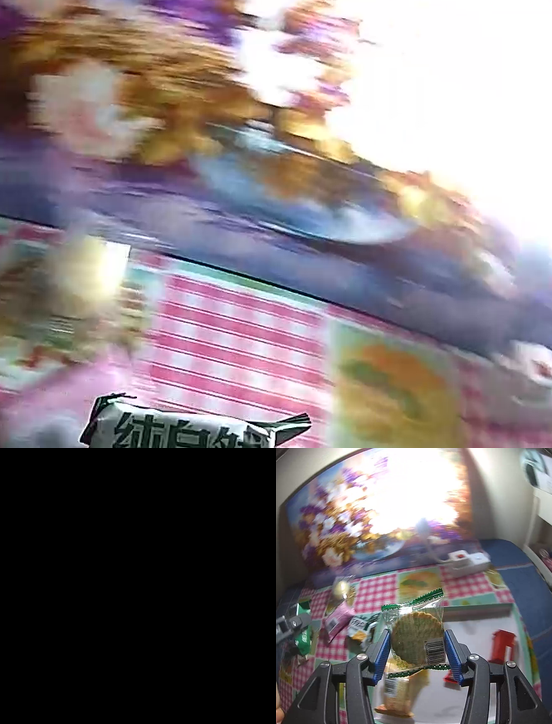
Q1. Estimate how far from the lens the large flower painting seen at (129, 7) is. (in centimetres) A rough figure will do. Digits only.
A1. 31

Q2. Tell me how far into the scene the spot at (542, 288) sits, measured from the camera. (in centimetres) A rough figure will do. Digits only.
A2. 40

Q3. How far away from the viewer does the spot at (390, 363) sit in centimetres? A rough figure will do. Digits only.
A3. 37

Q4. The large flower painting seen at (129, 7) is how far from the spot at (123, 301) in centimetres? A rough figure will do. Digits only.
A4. 20

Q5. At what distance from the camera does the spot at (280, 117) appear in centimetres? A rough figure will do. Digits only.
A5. 34

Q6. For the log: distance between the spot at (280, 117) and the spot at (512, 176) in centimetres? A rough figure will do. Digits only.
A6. 18

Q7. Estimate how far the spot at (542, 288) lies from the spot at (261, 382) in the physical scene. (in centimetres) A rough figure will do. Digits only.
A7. 26

